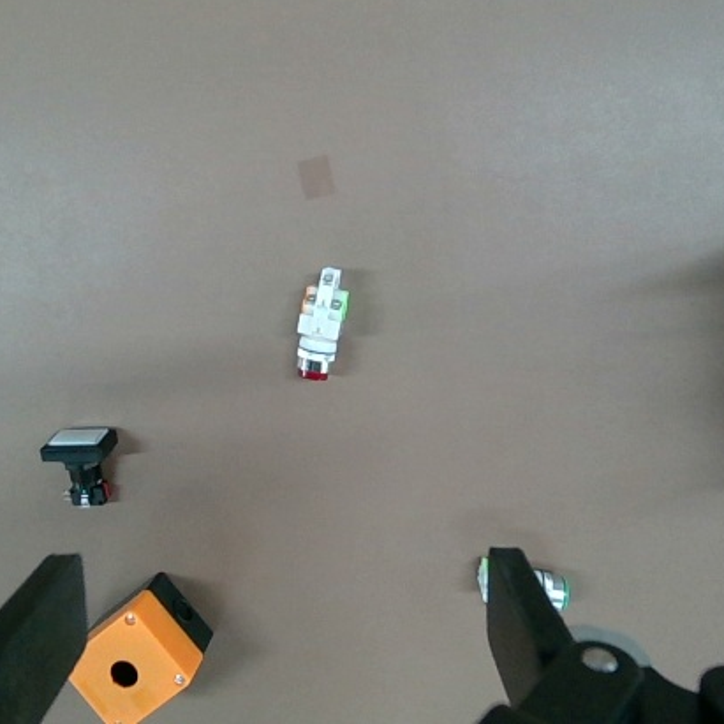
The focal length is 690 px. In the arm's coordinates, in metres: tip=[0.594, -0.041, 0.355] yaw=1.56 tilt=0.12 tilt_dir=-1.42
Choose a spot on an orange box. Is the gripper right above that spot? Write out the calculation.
Orange box: at (134, 663)
Where the gripper would land: (375, 338)
Offset right in the picture ≈ -0.177 m
Offset up in the picture ≈ -0.235 m
Picture right, in the arm's axes = (cos(yaw), sin(yaw)) = (cos(1.56), sin(1.56)) = (0.011, 1.000)
Picture up, in the arm's axes = (-sin(yaw), cos(yaw)) = (-1.000, 0.011)
Move = offset right * picture right + offset up * picture up = -0.177 * (0.011, 1.000) + (-0.235) * (-1.000, 0.011) = (0.233, -0.180) m
New position = tip + move = (0.594, -0.041) + (0.233, -0.180) = (0.827, -0.221) m
Distance to move = sqrt(0.233^2 + (-0.180)^2) = 0.294 m
Lined up (within 0.02 m)? 0.294 >= 0.02, so no
